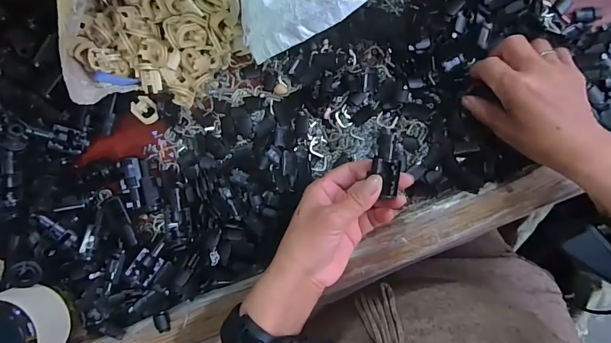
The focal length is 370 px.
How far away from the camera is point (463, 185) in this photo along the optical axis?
363 millimetres

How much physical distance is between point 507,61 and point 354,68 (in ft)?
0.439

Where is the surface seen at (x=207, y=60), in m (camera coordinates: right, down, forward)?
(-0.094, -0.107, 0.358)

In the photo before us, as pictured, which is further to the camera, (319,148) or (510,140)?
(319,148)

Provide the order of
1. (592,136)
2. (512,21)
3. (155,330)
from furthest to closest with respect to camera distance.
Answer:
(155,330)
(512,21)
(592,136)

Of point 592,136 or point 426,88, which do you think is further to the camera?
point 426,88

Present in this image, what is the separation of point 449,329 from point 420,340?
0.031 meters

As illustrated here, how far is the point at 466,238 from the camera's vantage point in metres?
0.357

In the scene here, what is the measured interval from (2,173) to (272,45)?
0.289 m

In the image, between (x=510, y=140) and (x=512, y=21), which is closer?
(x=510, y=140)

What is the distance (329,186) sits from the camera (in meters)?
0.312

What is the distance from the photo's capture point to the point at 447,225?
1.182ft

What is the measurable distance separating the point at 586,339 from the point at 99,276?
3.989 ft

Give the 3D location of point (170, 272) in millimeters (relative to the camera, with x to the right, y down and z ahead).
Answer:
(-133, 100, 368)

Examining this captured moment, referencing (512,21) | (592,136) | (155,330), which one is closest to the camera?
(592,136)

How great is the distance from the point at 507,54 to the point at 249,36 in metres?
0.220

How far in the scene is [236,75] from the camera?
0.383 m

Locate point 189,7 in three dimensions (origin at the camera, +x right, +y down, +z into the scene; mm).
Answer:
(-106, -150, 340)

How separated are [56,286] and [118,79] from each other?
218mm

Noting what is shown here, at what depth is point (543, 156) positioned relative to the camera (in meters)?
0.296

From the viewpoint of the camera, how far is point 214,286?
1.248ft

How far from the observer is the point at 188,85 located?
369 millimetres

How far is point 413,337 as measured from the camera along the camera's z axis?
14.19 inches
